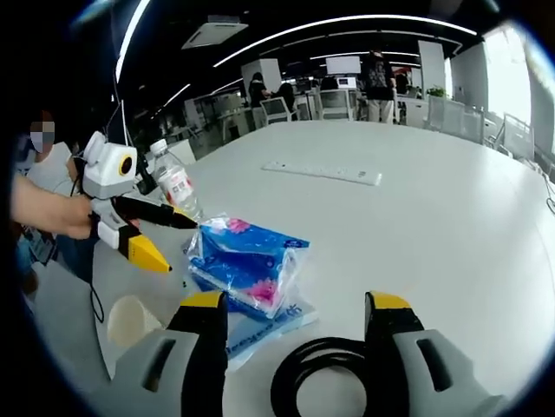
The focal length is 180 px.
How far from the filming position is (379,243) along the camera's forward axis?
0.701 feet

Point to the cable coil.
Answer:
(316, 378)

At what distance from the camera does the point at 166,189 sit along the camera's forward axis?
0.260 m

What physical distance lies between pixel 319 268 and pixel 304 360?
107 millimetres

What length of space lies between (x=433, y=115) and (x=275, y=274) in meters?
2.154

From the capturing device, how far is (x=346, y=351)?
0.121m

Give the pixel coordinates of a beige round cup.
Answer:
[129,323]

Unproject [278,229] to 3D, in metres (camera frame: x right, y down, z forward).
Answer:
(-0.019, 0.025, 0.271)

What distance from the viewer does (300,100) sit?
3173 millimetres

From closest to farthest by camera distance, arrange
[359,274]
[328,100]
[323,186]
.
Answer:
1. [359,274]
2. [323,186]
3. [328,100]

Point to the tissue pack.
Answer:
(244, 261)

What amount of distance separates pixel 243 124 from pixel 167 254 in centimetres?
434.4

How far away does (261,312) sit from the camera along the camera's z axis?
6.12 inches

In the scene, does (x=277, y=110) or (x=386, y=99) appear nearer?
(x=386, y=99)

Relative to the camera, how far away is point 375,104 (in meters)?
2.009

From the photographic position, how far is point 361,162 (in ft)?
1.315

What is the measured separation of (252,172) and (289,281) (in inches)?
13.77

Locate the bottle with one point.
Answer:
[173, 187]

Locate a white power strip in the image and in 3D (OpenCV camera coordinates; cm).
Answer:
(325, 173), at (7.4, -8.6, 38.6)

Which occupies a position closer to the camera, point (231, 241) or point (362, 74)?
point (231, 241)

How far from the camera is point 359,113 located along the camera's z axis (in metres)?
2.549

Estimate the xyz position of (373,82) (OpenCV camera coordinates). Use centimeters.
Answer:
(107.4, -171.7, 177.2)
